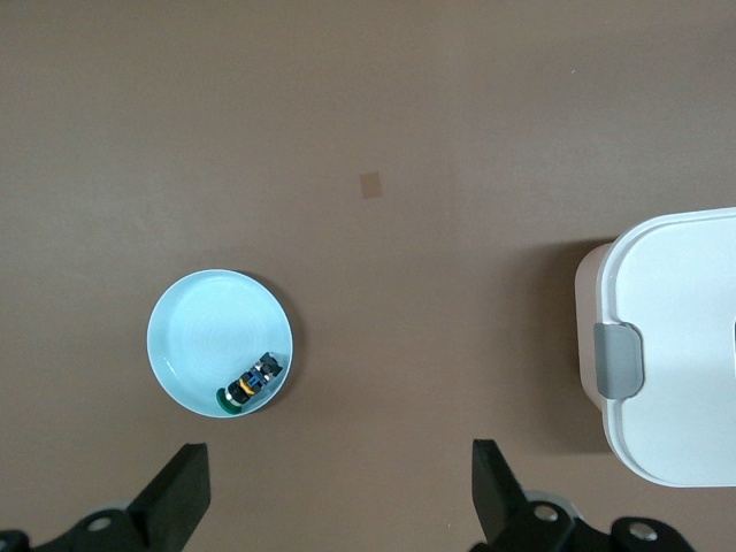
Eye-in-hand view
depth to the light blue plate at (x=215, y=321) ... 22 inches
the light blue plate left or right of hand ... left
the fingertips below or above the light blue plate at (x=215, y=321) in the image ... below
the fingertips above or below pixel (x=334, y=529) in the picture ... above
